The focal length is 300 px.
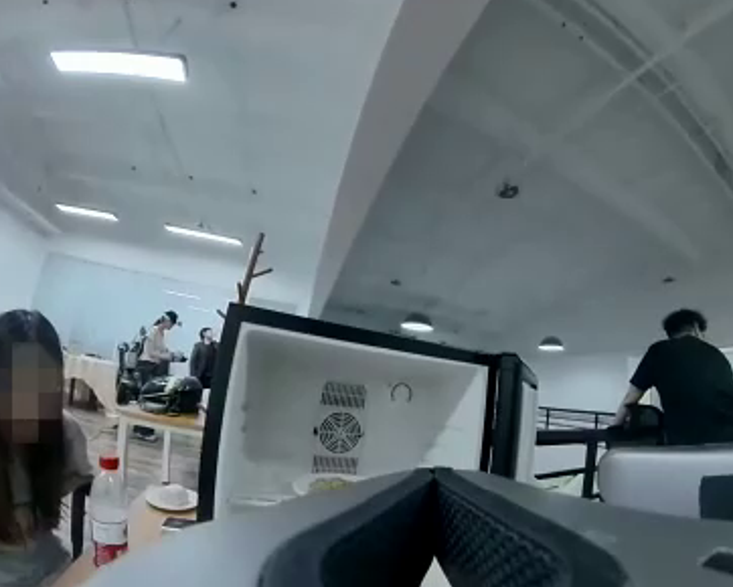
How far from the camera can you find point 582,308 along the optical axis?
457.3 centimetres

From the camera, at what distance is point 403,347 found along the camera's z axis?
0.428m

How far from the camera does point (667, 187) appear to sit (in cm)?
219.0

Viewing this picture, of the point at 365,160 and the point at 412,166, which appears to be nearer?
the point at 365,160

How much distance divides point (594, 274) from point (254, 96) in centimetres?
499.0

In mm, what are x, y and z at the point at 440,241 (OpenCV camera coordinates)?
(1020, -741, 4188)

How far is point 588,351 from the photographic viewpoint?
5.083m

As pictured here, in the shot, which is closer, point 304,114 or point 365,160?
point 365,160

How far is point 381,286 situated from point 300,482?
5021 mm

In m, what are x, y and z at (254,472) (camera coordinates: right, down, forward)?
(-0.213, 0.315, 0.494)

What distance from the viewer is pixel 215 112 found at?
3.015m

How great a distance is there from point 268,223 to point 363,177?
3914 millimetres

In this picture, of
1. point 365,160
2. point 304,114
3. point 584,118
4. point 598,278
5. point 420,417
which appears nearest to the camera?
point 420,417

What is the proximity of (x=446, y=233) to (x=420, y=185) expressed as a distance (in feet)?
3.057

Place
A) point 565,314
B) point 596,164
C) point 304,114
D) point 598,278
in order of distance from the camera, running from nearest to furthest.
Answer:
point 596,164
point 304,114
point 598,278
point 565,314

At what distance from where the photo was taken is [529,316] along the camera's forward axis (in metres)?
5.178

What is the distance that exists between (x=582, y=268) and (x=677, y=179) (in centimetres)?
199.8

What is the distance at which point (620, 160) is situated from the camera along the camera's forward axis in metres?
2.204

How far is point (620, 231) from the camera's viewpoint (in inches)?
117.89

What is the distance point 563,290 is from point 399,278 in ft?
9.474

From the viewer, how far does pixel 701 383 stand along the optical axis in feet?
2.807

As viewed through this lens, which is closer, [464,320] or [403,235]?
[403,235]

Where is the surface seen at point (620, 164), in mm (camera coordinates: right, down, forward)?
(2383, -1335, 2247)
